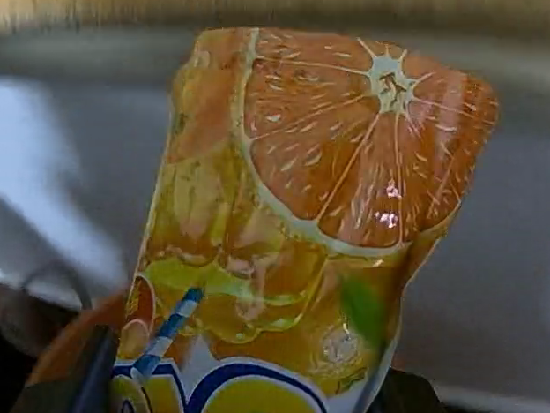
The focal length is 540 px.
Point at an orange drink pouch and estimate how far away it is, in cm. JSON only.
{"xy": [293, 288], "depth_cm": 8.4}
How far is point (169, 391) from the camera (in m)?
0.090
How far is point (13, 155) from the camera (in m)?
0.347
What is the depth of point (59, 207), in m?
0.386
